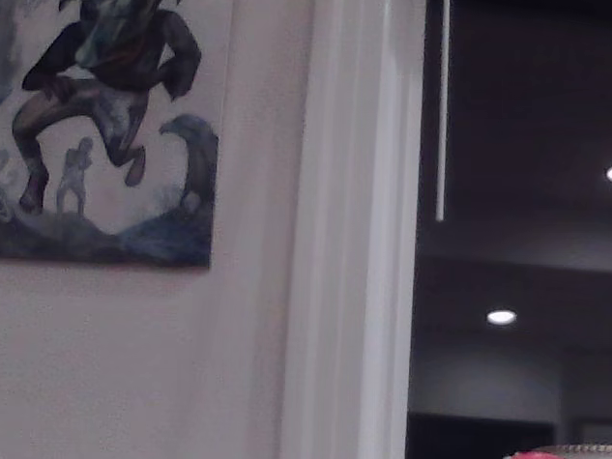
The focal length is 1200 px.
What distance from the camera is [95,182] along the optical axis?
1394 millimetres

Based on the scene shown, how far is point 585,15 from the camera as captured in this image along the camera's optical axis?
149.2 centimetres

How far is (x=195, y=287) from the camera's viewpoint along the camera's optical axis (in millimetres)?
1367

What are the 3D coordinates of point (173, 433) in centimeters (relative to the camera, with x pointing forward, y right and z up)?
(133.2, -15.2, -23.0)

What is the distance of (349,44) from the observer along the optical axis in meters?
1.44

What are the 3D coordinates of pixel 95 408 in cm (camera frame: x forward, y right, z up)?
(133.8, -24.3, -20.4)

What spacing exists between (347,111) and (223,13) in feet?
0.65

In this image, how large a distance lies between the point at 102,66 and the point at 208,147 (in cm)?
17.0

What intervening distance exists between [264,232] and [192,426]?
0.24 metres

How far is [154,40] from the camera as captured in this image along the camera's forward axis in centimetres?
143.3

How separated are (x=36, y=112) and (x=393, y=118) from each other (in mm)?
433

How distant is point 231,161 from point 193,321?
19.3cm

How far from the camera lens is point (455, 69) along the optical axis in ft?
4.83

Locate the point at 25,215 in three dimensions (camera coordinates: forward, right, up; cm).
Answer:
(138.5, -33.4, 1.7)

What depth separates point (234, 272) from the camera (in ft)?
4.50

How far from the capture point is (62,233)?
1.38 meters

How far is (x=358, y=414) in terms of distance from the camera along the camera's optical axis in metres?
1.34
